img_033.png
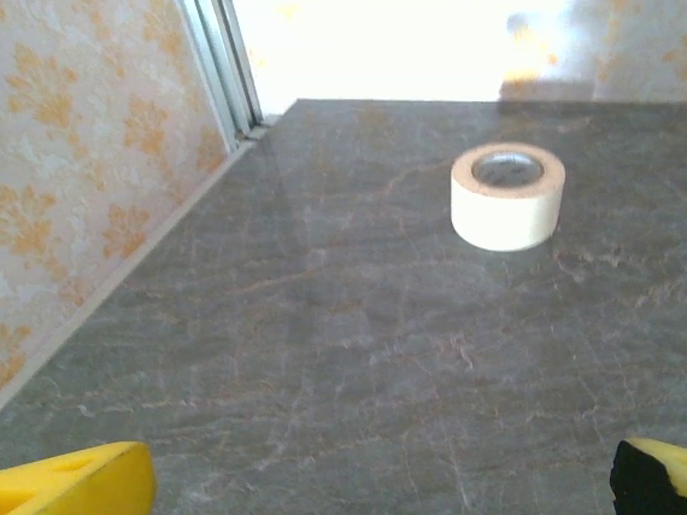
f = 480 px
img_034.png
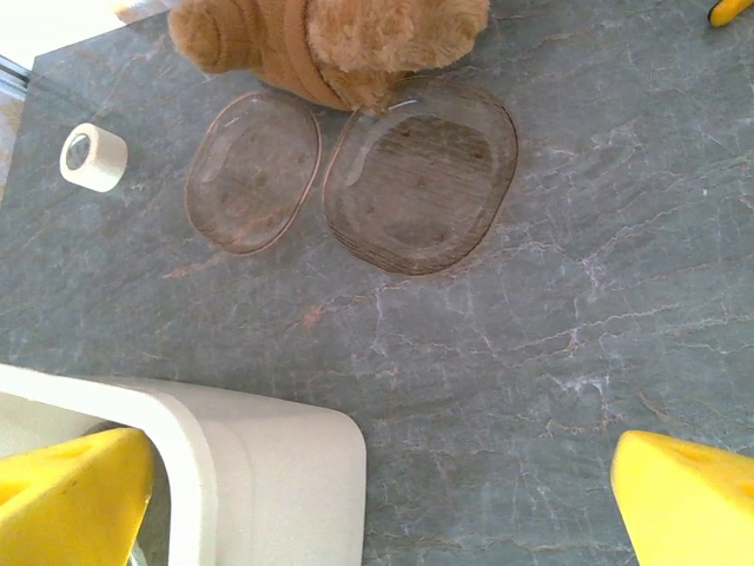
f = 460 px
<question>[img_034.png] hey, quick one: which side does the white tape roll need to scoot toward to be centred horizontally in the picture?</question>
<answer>Right.</answer>
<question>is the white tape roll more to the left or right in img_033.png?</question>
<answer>Right.</answer>
